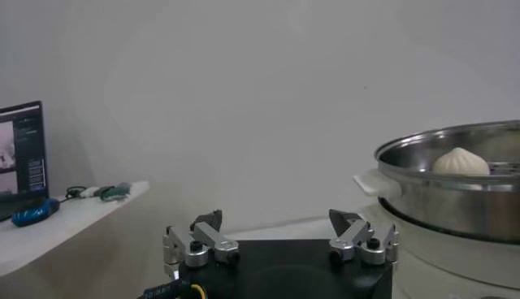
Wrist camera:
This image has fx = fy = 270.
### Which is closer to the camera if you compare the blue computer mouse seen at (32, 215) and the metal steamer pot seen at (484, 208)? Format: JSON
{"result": "metal steamer pot"}

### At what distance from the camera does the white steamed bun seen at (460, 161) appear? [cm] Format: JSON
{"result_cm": 41.8}

